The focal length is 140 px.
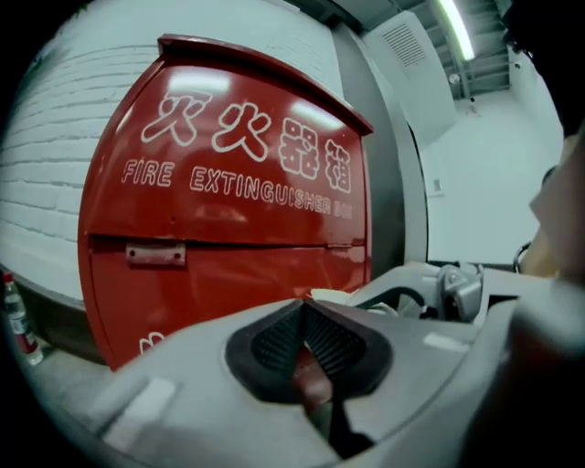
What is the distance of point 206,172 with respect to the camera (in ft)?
0.276

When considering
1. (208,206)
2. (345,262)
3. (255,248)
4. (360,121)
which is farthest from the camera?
(360,121)

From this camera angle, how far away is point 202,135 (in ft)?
0.265

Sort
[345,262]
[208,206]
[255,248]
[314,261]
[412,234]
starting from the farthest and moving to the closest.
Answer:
[412,234], [345,262], [314,261], [255,248], [208,206]

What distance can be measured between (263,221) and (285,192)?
0.111 ft

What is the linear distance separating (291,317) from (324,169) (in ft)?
0.494

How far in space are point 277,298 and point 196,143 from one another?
5.63 inches

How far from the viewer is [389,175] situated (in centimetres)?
34.7

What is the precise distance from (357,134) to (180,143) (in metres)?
0.255

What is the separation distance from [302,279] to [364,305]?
0.254 ft

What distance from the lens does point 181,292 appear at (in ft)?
0.251

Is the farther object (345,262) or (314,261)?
(345,262)

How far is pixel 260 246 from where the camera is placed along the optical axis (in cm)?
11.0

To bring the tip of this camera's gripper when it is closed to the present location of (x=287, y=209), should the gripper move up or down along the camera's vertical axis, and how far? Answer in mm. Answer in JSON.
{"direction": "up", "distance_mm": 74}

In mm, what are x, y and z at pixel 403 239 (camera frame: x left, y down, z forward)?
(-295, 19, 325)

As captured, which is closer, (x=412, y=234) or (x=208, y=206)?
(x=208, y=206)

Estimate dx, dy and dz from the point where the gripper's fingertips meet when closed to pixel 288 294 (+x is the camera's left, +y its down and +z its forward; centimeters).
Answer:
(1.6, 0.6, 1.3)

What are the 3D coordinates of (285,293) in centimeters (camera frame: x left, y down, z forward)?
(1.0, 5.7, 12.1)

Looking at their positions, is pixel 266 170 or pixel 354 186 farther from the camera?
pixel 354 186

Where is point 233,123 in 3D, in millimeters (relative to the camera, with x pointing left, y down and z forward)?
(54, -93, 94)

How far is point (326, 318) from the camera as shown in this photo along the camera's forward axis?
0.250 ft

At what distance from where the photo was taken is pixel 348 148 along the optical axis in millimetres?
180

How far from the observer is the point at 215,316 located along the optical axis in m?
0.087

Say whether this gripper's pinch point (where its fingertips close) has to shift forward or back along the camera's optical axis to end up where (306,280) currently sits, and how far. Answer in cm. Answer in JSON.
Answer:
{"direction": "forward", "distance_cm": 2.5}

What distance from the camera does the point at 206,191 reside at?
8.5 cm

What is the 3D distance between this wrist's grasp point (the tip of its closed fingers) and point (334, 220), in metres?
0.088

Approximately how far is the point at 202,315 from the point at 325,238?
0.135 meters
